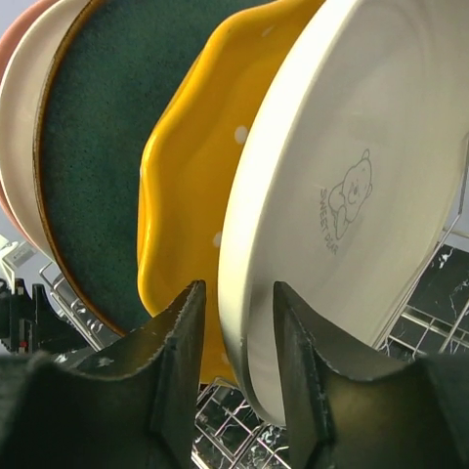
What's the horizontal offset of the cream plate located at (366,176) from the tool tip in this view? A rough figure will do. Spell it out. Right sixty-two millimetres.
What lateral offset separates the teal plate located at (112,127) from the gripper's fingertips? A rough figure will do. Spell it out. Left fifty-five millimetres.
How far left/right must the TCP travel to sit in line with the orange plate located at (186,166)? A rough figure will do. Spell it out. Left nineteen millimetres.
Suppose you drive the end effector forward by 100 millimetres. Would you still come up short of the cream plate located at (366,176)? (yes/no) No.
